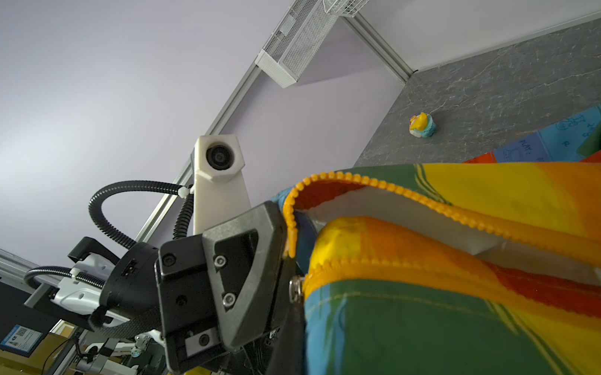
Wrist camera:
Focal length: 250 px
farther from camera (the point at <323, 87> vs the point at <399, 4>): the point at <323, 87>
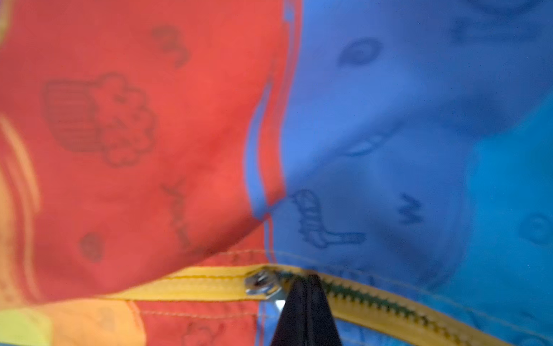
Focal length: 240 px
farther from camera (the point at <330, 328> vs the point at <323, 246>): the point at <323, 246>
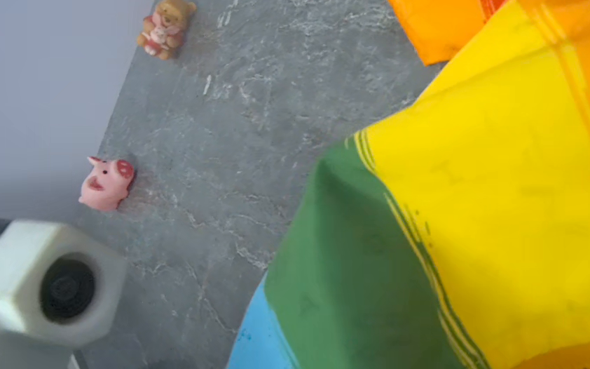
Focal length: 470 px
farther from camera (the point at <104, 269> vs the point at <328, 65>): the point at <328, 65>
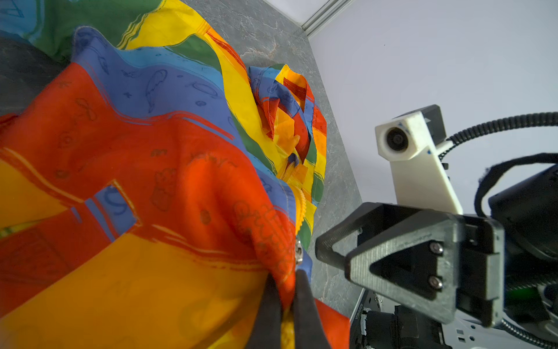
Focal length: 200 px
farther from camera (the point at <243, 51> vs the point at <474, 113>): the point at <474, 113>
